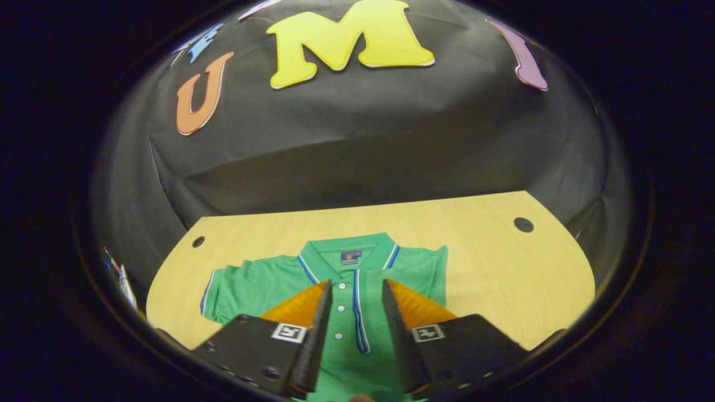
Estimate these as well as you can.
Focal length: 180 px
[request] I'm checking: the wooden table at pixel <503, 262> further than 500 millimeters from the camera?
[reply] no
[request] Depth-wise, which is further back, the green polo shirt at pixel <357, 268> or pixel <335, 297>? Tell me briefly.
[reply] The green polo shirt at pixel <357, 268> is further.
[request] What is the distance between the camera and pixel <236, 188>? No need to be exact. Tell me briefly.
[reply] That's 415 millimeters.
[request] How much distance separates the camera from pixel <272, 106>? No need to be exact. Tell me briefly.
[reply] I'd estimate 289 millimeters.
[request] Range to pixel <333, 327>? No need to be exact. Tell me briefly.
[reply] 181 millimeters from the camera.
